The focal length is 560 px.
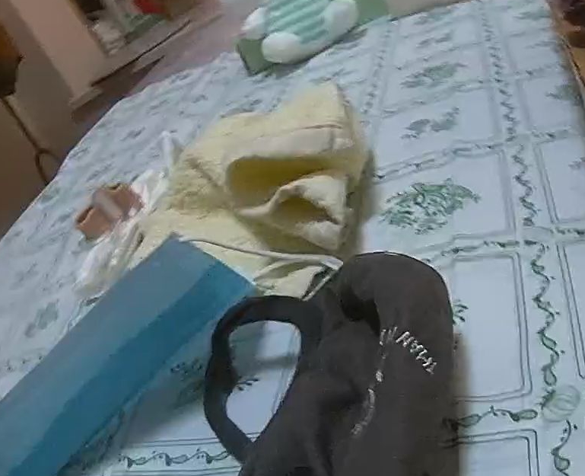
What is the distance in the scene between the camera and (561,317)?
184 millimetres

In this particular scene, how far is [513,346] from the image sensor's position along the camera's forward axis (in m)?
0.185

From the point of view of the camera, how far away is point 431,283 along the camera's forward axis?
0.148m

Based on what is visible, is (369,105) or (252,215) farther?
(369,105)

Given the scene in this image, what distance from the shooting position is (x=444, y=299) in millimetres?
146

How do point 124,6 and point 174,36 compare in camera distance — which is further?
point 124,6

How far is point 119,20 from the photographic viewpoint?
1.756 metres

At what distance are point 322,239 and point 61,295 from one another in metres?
0.258

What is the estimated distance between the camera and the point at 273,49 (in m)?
0.590

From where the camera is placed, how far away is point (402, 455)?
0.111m

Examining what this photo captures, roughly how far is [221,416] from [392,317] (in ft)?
0.383

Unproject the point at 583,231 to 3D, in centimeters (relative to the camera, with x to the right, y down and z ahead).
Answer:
(11.9, -0.7, 21.4)

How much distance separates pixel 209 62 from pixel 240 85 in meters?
0.216

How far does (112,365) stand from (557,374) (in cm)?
17.6

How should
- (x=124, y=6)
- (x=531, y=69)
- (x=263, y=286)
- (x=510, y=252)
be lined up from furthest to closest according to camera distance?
(x=124, y=6) → (x=531, y=69) → (x=263, y=286) → (x=510, y=252)

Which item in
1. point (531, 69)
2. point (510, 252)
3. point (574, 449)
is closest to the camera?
point (574, 449)

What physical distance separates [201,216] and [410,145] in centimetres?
13.1

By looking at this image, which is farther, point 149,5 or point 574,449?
point 149,5

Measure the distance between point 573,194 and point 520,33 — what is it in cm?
23.8

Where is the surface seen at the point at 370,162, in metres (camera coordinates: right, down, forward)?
(0.046, -0.047, 0.345)

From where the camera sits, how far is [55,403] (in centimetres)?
23.7

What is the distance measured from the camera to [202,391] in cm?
24.9

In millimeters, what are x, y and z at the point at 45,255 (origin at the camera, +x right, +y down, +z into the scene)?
(-244, 9, 526)
